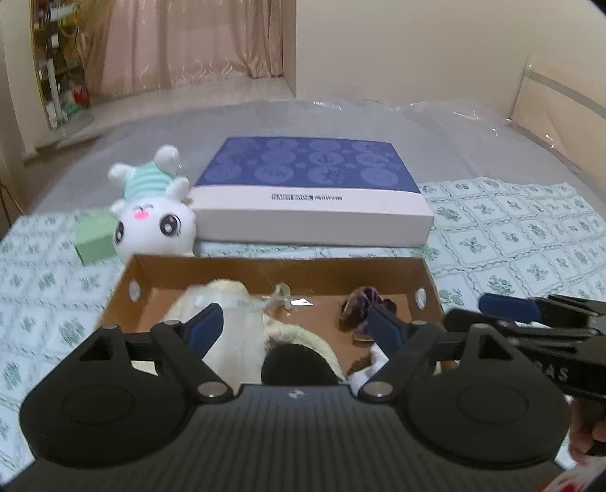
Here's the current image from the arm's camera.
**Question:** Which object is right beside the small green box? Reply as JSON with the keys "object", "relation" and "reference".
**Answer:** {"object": "white plush toy with big eyes", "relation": "next to", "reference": "small green box"}

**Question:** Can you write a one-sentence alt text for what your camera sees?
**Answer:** A black gripper with blue pads reaches toward an open cardboard box of soft items on a patterned cloth, with a plush toy and a flat box behind it.

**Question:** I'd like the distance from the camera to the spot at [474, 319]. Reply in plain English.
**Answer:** Looking through the camera, the spot at [474, 319] is about 5.8 in away.

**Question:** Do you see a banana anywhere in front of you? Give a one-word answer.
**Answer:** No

